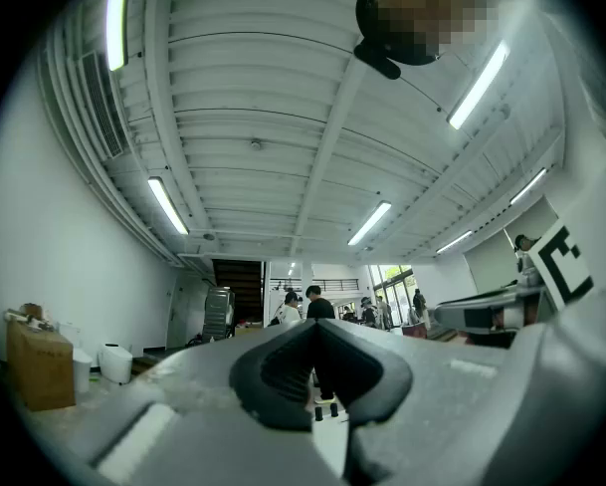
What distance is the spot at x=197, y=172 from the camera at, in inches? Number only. 64.3
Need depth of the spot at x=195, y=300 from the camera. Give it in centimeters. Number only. 407.0
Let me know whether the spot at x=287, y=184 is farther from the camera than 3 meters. no
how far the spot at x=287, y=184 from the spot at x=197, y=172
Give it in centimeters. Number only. 119.9
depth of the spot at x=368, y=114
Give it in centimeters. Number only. 113.5
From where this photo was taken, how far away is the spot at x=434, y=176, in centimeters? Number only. 170.5
